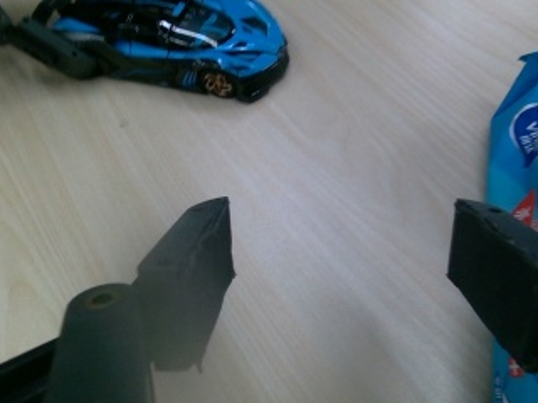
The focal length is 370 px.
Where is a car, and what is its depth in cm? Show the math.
Position in the image: (204, 46)
Opposite edges: (83, 51), (286, 51)
Apparent span = 286 - 83 = 203 px
True span ≈ 12.2 cm
Distance = focal length × true span / apparent span = 370 × 12.2 / 203 = 22.2 cm
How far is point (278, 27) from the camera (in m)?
0.229
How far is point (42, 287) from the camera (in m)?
0.168
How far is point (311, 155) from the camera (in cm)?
20.2
